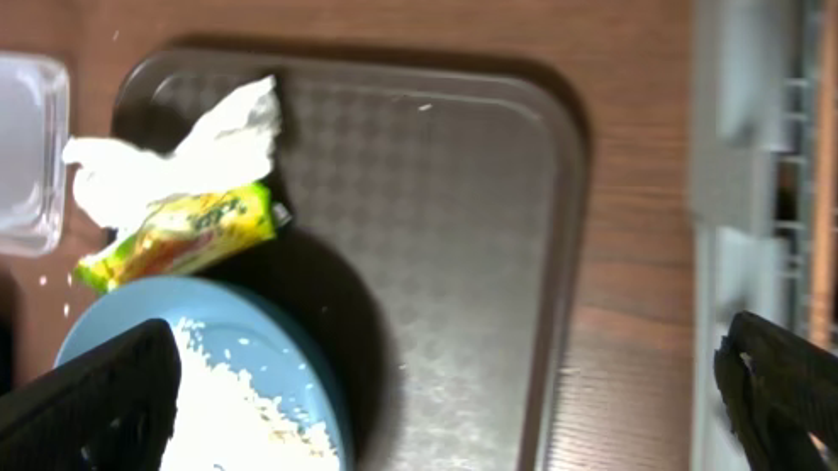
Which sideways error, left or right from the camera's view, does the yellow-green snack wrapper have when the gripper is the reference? left
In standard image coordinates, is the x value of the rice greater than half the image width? no
